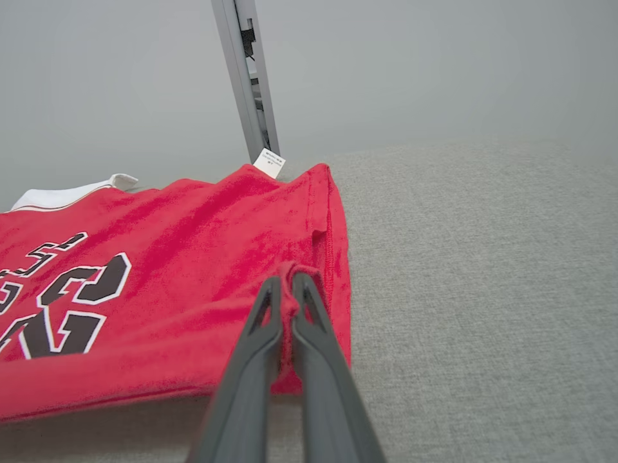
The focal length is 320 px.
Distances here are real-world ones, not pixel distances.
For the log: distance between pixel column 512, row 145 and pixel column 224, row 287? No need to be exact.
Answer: approximately 14 inches
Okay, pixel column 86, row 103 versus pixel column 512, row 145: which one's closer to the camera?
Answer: pixel column 512, row 145
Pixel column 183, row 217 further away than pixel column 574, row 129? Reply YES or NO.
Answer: NO
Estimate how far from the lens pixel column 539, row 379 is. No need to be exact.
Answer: approximately 6 inches
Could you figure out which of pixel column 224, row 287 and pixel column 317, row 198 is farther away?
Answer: pixel column 317, row 198
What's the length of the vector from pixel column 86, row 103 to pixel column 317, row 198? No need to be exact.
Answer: approximately 23 inches
